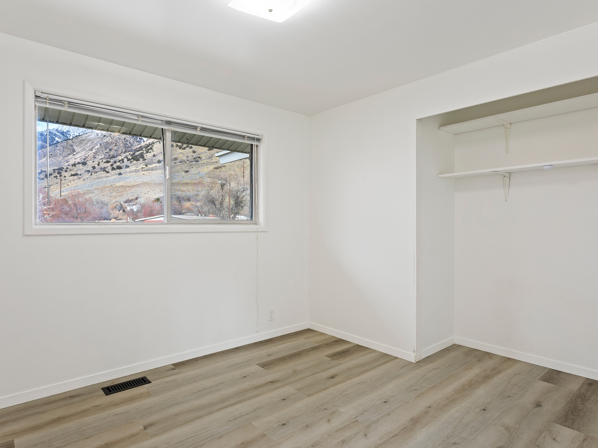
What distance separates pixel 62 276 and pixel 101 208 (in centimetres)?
61

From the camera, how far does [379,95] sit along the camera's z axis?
3493 mm

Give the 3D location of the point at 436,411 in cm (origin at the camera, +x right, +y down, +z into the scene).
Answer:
(90, 123, 234)

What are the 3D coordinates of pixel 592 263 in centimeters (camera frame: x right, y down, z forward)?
(228, 31, 274)

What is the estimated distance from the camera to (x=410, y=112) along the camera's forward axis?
127 inches

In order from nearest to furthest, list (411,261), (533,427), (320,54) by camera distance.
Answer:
(533,427) → (320,54) → (411,261)

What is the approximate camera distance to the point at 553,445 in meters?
1.95

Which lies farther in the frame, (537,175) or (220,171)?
(220,171)

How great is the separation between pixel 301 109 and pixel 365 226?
1.50 metres

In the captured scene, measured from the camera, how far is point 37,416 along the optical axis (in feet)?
7.67

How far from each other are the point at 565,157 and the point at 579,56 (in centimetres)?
89

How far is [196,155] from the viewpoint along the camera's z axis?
3501 mm

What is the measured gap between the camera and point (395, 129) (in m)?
3.34

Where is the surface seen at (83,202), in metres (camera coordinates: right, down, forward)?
(-1.69, -0.17, 2.90)

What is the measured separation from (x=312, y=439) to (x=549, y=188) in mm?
2705

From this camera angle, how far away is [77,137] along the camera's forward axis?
2.88m

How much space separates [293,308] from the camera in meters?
4.10

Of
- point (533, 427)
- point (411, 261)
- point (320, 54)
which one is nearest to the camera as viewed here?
point (533, 427)

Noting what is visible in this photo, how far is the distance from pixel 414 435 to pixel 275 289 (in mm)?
2132

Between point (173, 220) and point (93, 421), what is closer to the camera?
point (93, 421)

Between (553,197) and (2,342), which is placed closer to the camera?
(2,342)

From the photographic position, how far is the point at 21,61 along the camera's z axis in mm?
2540

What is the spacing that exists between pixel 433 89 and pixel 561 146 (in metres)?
1.14
